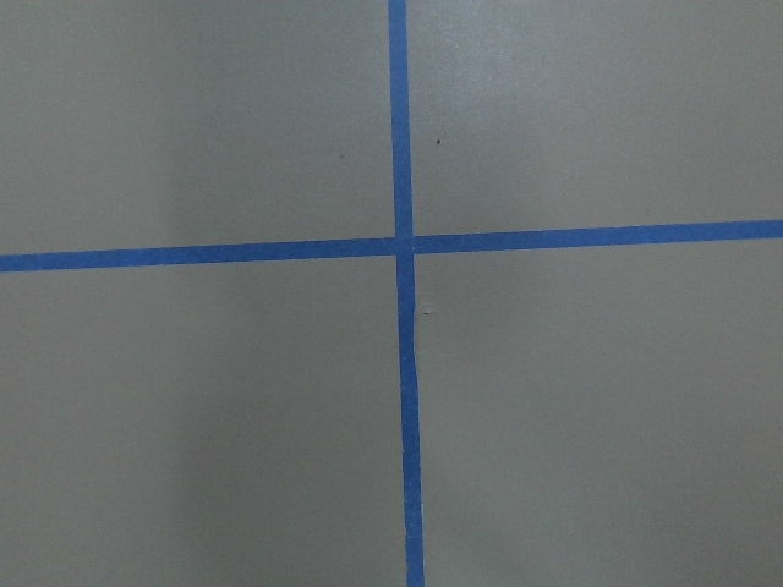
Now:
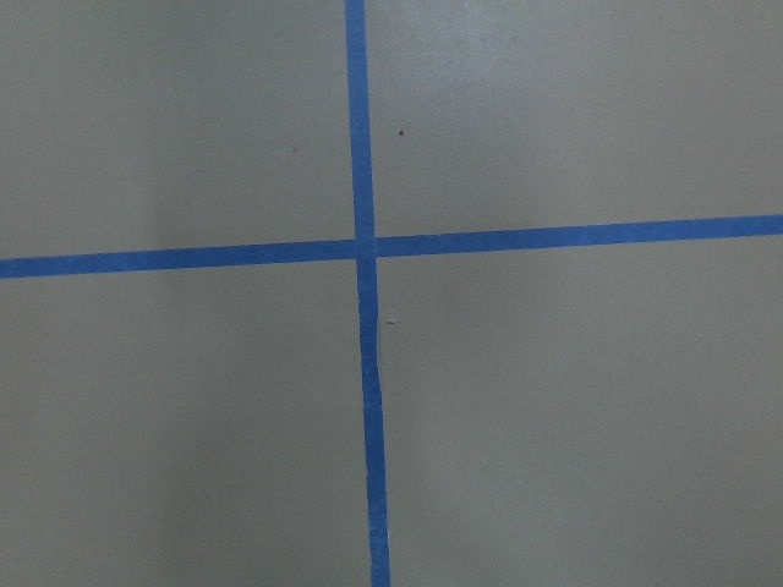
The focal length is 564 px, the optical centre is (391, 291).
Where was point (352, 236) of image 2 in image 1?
[392, 235]
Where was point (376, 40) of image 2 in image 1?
[416, 58]
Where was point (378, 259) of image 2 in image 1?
[416, 256]
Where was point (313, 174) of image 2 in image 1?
[358, 178]
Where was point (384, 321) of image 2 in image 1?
[420, 312]
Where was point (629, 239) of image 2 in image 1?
[645, 240]
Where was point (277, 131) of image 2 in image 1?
[325, 139]
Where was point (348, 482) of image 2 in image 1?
[385, 458]
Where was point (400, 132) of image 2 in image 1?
[438, 141]
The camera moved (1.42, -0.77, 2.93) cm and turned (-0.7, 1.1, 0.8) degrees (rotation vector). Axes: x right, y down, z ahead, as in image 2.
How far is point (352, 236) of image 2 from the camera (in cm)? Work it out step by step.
In image 1: (392, 235)
Lens distortion: small
With the camera's turn undone = (392, 235) rotated by (0.7, -1.1, -0.8) degrees = (380, 228)
Disparity in x = 380 - 352 = 28 px
Pixels from centre = 380 - 391 = -11 px
Depth = (focal length * move right - pixels from centre * move ahead) / disparity = (564 * 1.42 - (-11) * 2.93) / 28 = (800.88 - (-32.23)) / 28 = 833.11 / 28 = 29.8 cm
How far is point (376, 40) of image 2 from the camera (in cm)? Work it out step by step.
In image 1: (416, 58)
Lens distortion: small
With the camera's turn undone = (416, 58) rotated by (0.7, -1.1, -0.8) degrees = (402, 50)
Disparity in x = 402 - 376 = 26 px
Pixels from centre = 402 - 391 = 11 px
Depth = (focal length * move right - pixels from centre * move ahead) / disparity = (564 * 1.42 - 11 * 2.93) / 26 = (800.88 - 32.23) / 26 = 768.65 / 26 = 29.6 cm
